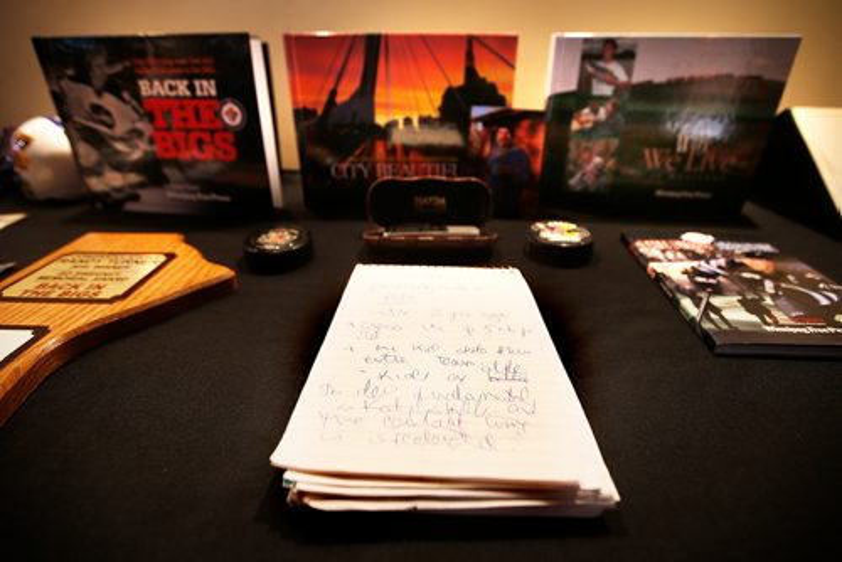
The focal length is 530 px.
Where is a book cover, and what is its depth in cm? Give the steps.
Pixel: (660, 118)
Edge pixels: (546, 145), (782, 91)
Span in pixels = √((782 - 546)² + (145 - 91)²) = 242 px
Physical span ≈ 28.5 cm
Depth = focal length · physical span / span in pixels = 530 · 28.5 / 242 = 62.4 cm
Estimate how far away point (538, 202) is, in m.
0.675
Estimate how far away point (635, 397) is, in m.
0.381
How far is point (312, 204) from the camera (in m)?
0.680
